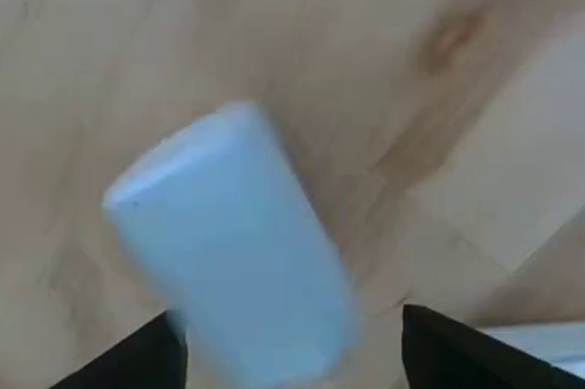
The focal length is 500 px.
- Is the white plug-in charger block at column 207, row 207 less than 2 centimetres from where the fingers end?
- No.
